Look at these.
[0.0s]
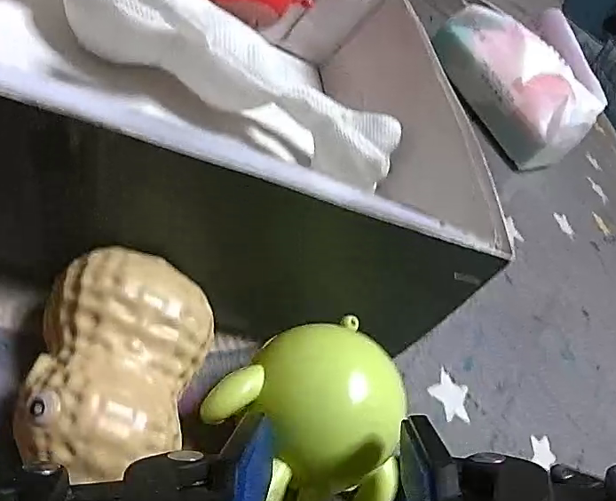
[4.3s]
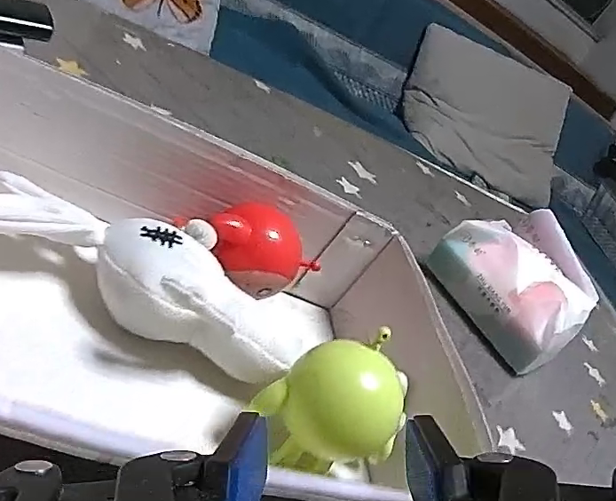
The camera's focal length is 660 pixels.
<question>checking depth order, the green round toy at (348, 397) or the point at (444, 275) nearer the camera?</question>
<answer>The green round toy at (348, 397).</answer>
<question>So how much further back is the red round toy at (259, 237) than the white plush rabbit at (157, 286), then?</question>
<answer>50 mm.</answer>
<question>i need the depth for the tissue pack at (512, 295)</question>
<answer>476 mm.</answer>
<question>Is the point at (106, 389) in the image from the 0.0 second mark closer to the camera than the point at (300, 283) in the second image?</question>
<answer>Yes.</answer>
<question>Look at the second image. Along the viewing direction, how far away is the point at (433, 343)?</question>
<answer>313 mm.</answer>
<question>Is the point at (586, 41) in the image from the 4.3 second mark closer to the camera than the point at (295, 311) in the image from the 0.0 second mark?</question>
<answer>No.</answer>
